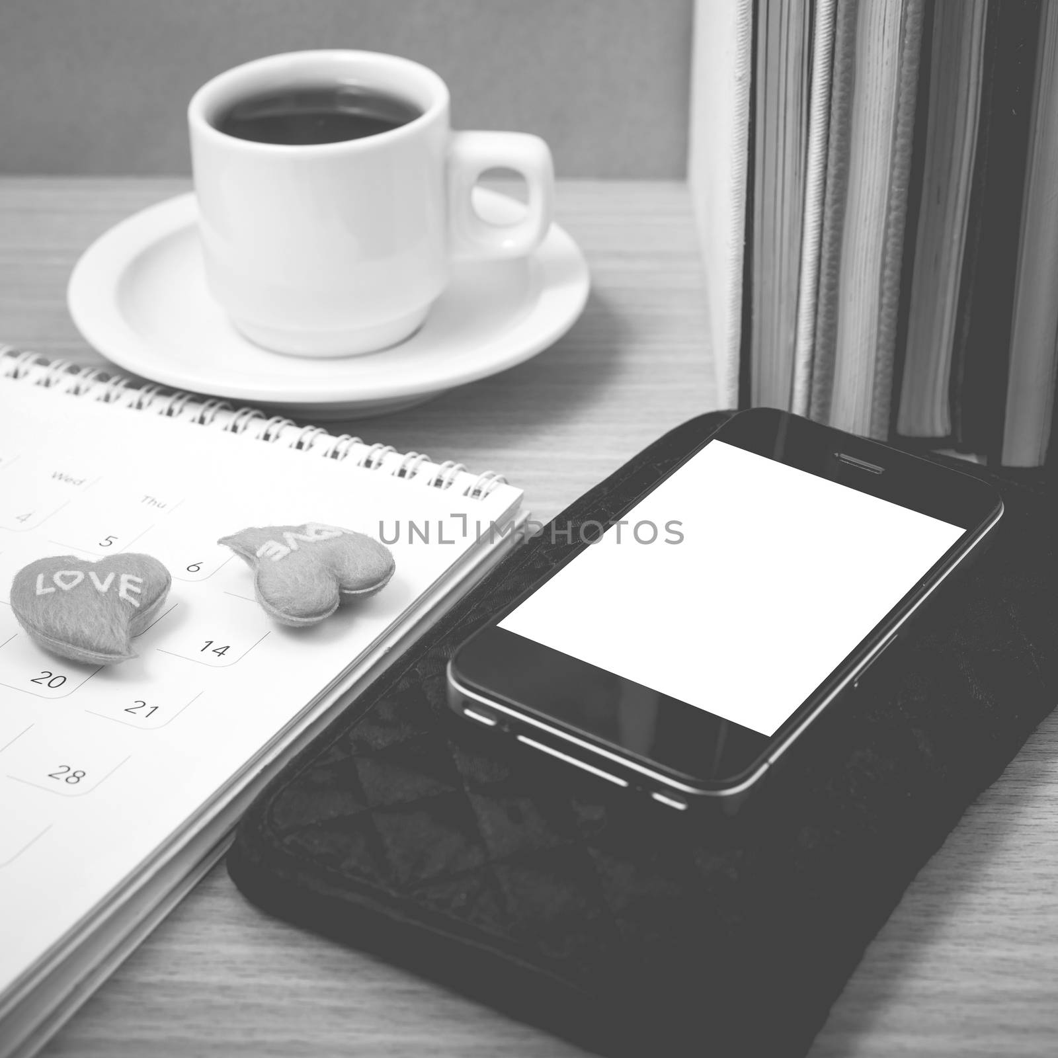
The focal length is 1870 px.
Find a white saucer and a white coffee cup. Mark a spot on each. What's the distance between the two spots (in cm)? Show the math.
White saucer: pixel (219, 362), depth ~ 43.8 cm
White coffee cup: pixel (349, 206), depth ~ 41.0 cm
Difference across the image ~ 4.6 cm
Depth difference = 43.8 - 41.0 = 2.8 cm
Straight-line distance = sqrt(difference across the image**2 + depth difference**2) = sqrt(4.6**2 + 2.8**2) = 5.4 cm
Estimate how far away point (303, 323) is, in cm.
42.7
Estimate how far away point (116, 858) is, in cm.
30.5
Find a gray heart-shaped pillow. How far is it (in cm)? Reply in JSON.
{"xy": [89, 603], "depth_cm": 34.0}
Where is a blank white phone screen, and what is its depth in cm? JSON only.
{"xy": [734, 584], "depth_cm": 35.0}
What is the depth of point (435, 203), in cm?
42.8
